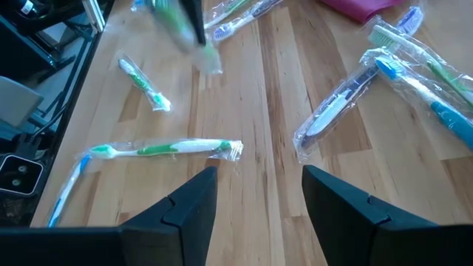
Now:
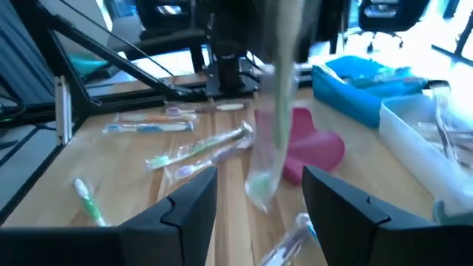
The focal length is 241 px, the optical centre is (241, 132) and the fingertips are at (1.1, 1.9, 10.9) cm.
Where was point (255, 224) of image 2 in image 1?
[310, 72]
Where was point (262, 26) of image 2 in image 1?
out of view
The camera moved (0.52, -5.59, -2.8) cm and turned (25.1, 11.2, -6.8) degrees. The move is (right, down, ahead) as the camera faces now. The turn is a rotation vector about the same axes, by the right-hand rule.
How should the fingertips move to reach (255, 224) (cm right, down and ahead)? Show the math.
In image 1: (310, 72)
Lens distortion: small
With the camera's turn undone = (310, 72) rotated by (-25.1, -11.2, 6.8) degrees = (260, 185)
Parallax in y = 185 - 224 = -39 px
Pixels from centre = 185 - 132 = 53 px
Depth = (focal length * move down - pixels from centre * move ahead) / parallax = (241 * (-5.59) - 53 * (-2.8)) / (-39) = (-1347.19 - (-148.4)) / (-39) = -1198.79 / (-39) = 30.7 cm
Right of the camera = (x - centre x) * depth / focal length = (255 - 241) * 30.7 / 241 = 1.8 cm
Down from the camera = (y - centre y) * depth / focal length = (224 - 132) * 30.7 / 241 = 11.7 cm
Offset = (right, down, depth) - fingertips = (1.8, 11.7, 30.7) - (1.1, 1.9, 10.9) = (0.7, 9.8, 19.8) cm
Between the fingers? no
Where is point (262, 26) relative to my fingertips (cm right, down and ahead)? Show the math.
In image 1: out of view, so can't triangulate
Estimated depth ~ 9.1 cm
Right of the camera = (x - centre x) * depth / focal length = (262 - 241) * 9.1 / 241 = 0.8 cm
Down from the camera = (y - centre y) * depth / focal length = (26 - 132) * 9.1 / 241 = -4.0 cm
Offset = (right, down, depth) - fingertips = (0.8, -4.0, 9.1) - (1.1, 1.9, 10.9) = (-0.3, -5.9, -1.8) cm
Between the fingers? no
